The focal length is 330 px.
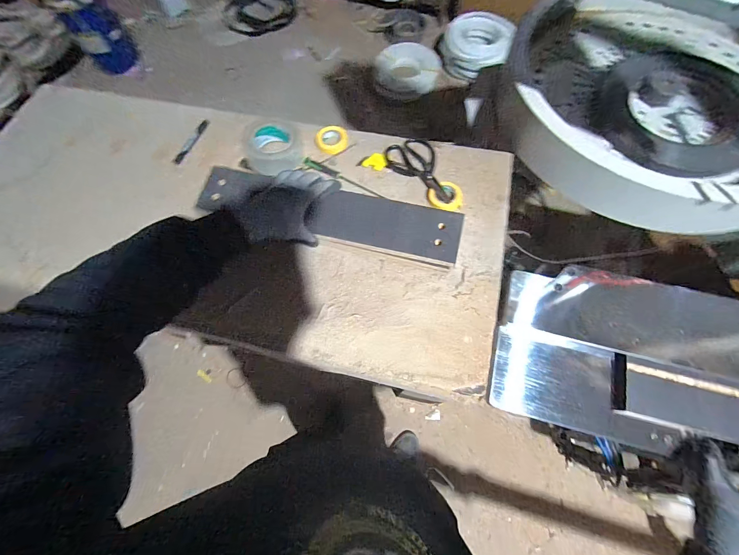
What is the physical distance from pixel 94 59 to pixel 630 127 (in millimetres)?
2514

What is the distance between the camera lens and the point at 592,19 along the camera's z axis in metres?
0.785

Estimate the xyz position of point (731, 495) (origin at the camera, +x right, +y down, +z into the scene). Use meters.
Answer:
(0.469, 0.282, 0.422)

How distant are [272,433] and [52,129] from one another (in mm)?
1223

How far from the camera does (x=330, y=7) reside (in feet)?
6.967

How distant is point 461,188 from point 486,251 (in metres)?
0.141

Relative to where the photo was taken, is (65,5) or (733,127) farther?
(65,5)

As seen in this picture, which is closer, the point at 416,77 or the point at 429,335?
the point at 429,335

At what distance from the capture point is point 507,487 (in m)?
1.284

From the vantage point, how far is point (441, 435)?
1.343 metres

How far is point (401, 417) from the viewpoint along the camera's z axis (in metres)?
1.373

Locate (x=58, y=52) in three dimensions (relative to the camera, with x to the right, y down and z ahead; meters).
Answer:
(-1.640, -1.189, 1.716)

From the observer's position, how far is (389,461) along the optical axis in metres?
1.319

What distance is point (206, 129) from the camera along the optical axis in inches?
29.61

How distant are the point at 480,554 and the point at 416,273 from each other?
1.259m

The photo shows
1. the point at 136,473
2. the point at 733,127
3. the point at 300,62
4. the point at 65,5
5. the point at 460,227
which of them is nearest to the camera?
the point at 460,227

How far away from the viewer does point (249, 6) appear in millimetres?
2087

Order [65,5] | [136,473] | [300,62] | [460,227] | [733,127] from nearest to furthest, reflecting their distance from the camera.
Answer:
[460,227] < [733,127] < [136,473] < [65,5] < [300,62]

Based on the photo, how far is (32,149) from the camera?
0.689 m

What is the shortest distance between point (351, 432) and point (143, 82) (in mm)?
2235

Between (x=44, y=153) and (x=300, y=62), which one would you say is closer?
(x=44, y=153)

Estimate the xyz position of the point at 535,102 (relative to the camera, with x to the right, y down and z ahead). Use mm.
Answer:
(308, -325, 604)

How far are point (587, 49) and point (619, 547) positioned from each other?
162.3 centimetres
